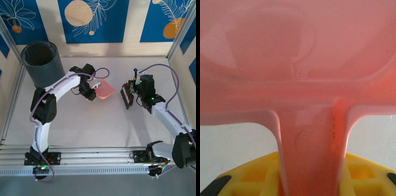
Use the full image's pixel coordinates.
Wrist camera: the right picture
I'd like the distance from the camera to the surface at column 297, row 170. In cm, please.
7
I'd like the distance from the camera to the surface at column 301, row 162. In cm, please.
6
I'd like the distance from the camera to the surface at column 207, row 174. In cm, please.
17
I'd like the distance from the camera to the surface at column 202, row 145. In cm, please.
16
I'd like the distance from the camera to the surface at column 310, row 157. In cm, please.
6
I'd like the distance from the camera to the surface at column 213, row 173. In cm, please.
17
